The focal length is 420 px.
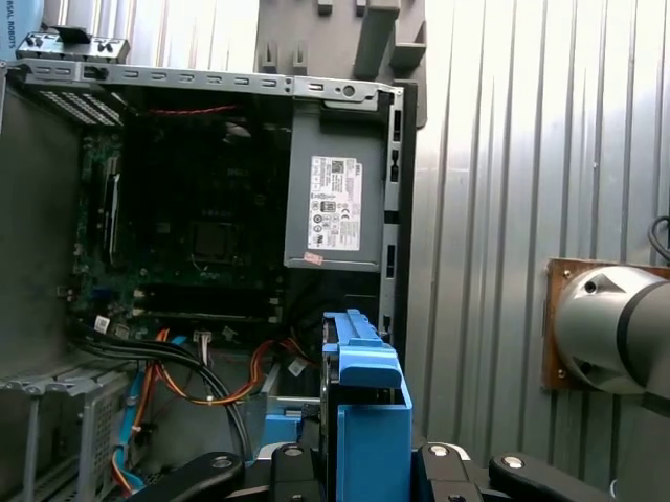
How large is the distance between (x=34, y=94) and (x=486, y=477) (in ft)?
1.555

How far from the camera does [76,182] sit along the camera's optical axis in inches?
18.53

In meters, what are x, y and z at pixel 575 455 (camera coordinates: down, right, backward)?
(0.243, 0.292, -0.498)

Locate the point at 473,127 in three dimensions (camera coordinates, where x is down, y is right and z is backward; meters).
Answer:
(-0.162, 0.173, -0.515)

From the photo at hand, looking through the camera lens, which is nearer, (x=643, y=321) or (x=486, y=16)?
(x=643, y=321)

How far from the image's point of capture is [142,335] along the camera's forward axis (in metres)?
0.463

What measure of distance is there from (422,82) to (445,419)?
1.355 ft

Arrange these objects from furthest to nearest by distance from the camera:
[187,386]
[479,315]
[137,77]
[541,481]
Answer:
1. [479,315]
2. [187,386]
3. [137,77]
4. [541,481]

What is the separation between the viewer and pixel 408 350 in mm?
497

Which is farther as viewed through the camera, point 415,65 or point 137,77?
point 415,65

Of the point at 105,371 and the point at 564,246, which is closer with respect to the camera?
the point at 105,371

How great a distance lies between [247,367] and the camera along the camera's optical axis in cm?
47.5

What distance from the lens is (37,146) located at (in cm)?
40.2

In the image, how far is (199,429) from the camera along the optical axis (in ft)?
1.585

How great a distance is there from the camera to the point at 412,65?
505mm

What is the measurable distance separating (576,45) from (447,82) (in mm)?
177

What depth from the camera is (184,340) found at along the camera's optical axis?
17.41 inches

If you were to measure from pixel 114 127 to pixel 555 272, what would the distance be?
1.797ft

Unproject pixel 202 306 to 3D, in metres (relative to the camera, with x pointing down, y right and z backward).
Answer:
(0.057, -0.149, -0.463)

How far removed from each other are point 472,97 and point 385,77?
113 mm

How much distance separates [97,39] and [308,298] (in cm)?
32.5

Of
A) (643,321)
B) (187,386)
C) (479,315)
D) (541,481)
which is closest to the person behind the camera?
(541,481)

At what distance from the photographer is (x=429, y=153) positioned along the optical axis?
511 millimetres
